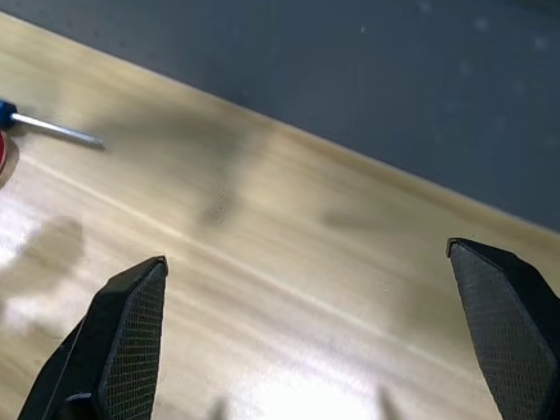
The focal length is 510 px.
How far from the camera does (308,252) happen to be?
0.252 metres

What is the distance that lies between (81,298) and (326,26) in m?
0.169

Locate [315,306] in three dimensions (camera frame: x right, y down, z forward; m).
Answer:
(0.017, 0.045, 0.236)

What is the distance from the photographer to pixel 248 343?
227 millimetres

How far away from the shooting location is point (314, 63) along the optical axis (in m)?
0.247

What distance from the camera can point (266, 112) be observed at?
29.9cm

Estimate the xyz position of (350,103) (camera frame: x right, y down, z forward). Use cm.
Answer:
(3.5, -5.3, 25.7)

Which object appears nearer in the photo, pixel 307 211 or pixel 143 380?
pixel 143 380

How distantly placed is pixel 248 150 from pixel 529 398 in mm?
223

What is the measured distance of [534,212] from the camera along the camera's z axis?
0.252 meters

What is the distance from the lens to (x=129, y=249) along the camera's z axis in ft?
0.835

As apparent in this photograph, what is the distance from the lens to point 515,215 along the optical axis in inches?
10.27

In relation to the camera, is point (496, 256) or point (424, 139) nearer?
point (496, 256)

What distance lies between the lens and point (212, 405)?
0.692 ft

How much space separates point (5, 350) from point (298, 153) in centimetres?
17.7

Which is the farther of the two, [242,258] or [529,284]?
[242,258]

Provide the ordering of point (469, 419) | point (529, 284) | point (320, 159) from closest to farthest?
1. point (529, 284)
2. point (469, 419)
3. point (320, 159)

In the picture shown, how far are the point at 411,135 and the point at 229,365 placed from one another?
141 mm

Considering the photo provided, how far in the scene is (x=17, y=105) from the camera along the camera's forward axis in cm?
31.4

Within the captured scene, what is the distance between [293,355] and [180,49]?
18.1 cm

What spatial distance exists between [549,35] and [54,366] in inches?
7.21

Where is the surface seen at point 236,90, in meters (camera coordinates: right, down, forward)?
(-0.025, -0.069, 0.297)

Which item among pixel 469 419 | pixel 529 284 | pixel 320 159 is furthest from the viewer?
pixel 320 159
